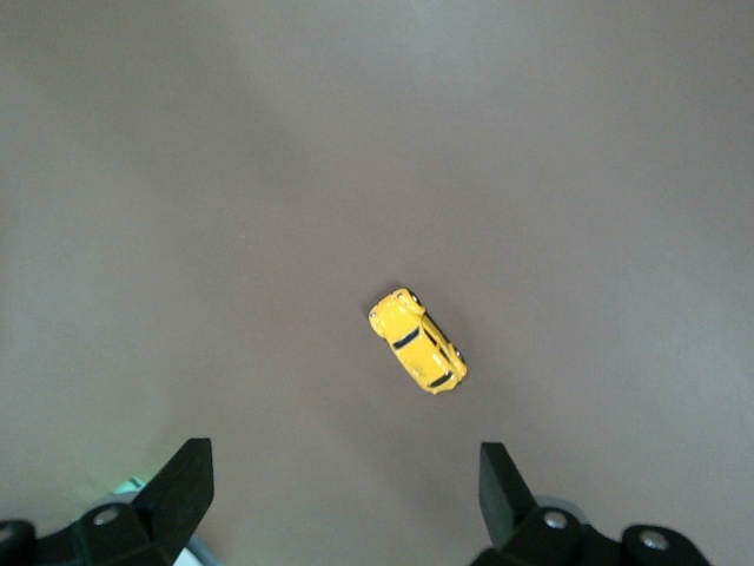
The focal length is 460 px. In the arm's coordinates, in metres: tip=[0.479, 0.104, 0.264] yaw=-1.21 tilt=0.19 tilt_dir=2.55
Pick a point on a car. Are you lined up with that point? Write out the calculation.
Car: pixel (402, 321)
Going straight down, the gripper lands at: (410, 284)
Offset right in the picture ≈ -0.004 m
Offset up in the picture ≈ -0.027 m
Picture right, in the arm's axes = (cos(yaw), sin(yaw)) = (cos(-1.21), sin(-1.21)) = (0.353, -0.936)
Picture up, in the arm's axes = (-sin(yaw), cos(yaw)) = (0.936, 0.353)
Move = offset right * picture right + offset up * picture up = -0.004 * (0.353, -0.936) + (-0.027) * (0.936, 0.353) = (-0.027, -0.006) m
Target = tip + move = (0.479, 0.104) + (-0.027, -0.006) = (0.452, 0.098) m
Distance to move = sqrt((-0.027)^2 + (-0.006)^2) = 0.028 m
Lined up (within 0.02 m)? 0.028 >= 0.02, so no
